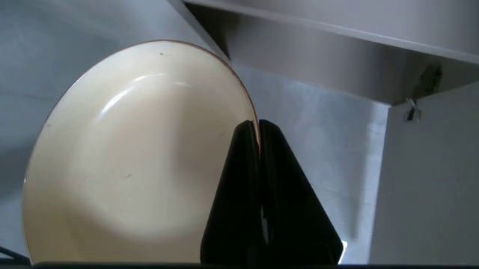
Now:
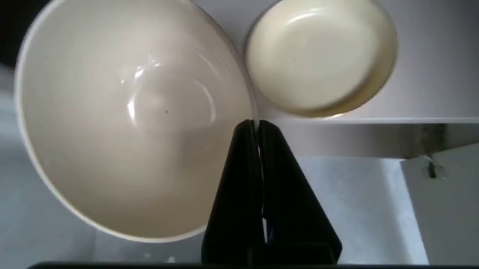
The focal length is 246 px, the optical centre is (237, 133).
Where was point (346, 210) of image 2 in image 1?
[327, 140]
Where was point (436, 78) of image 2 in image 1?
[447, 9]
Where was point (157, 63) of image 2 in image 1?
out of view
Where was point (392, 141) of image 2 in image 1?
[389, 86]
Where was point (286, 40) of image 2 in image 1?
out of view
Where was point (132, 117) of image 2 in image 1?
out of view
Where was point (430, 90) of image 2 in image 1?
[437, 20]
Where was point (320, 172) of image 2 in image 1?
[315, 103]
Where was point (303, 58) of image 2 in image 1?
out of view
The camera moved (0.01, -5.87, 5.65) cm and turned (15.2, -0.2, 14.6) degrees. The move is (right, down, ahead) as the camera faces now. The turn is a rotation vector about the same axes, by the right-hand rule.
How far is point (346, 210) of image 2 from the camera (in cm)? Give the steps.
Same point in image 1: (327, 140)
Lens distortion: small
Without the rotation = (327, 140) rotated by (-15.2, 0.2, -14.6) degrees = (338, 182)
Shift in y = 182 - 210 = -28 px
Pixels from centre = 182 - 133 = 49 px
Depth = (focal length × move down - pixels from centre × move ahead) / shift = (246 × (-5.87) - 49 × 5.65) / (-28) = (-1444.02 - 276.85) / (-28) = -1720.87 / (-28) = 61.5 cm
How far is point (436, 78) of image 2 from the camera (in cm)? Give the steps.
Same point in image 1: (447, 9)
Lens distortion: small
Without the rotation = (447, 9) rotated by (-15.2, 0.2, -14.6) degrees = (399, 40)
Shift in y = 40 - 78 = -38 px
Pixels from centre = 40 - 133 = -93 px
Depth = (focal length × move down - pixels from centre × move ahead) / shift = (246 × (-5.87) - (-93) × 5.65) / (-38) = (-1444.02 - (-525.45)) / (-38) = -918.57 / (-38) = 24.2 cm
